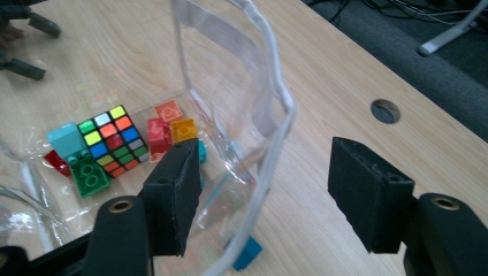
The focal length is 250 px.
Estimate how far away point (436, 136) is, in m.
0.38
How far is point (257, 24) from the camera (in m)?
0.19
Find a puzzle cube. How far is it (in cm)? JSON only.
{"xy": [117, 148], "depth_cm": 27.9}
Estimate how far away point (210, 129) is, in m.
0.36
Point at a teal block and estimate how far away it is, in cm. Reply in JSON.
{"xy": [65, 138], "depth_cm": 28.2}
